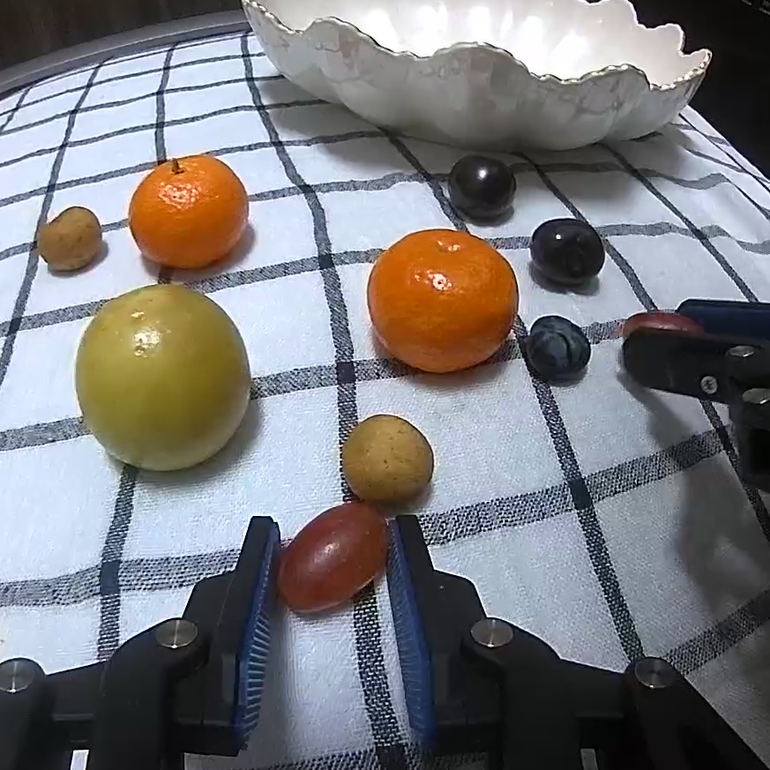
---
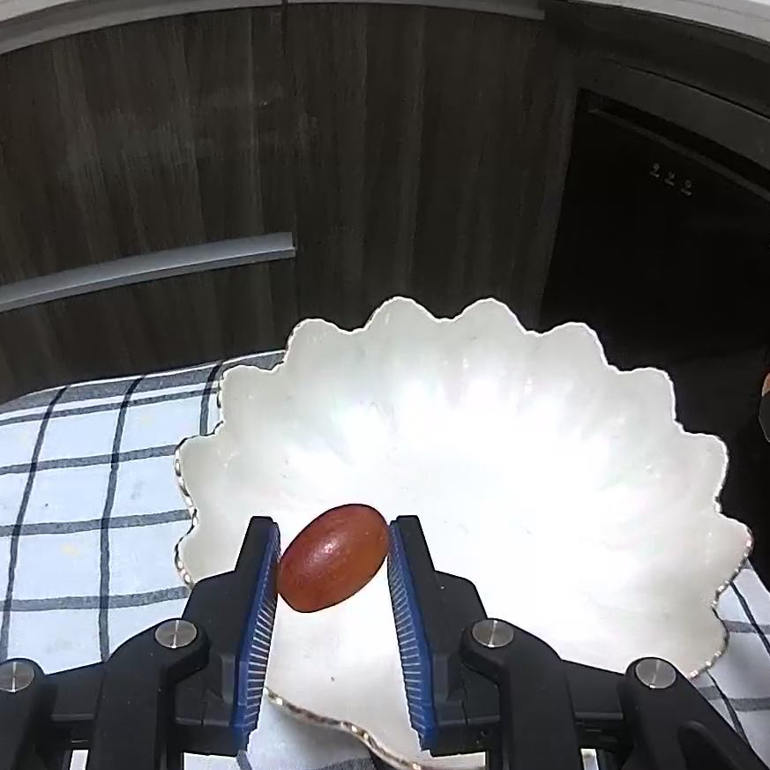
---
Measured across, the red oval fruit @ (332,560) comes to 18 mm.
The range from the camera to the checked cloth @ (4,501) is 305 mm.
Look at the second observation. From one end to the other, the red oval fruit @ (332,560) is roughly 28 mm.
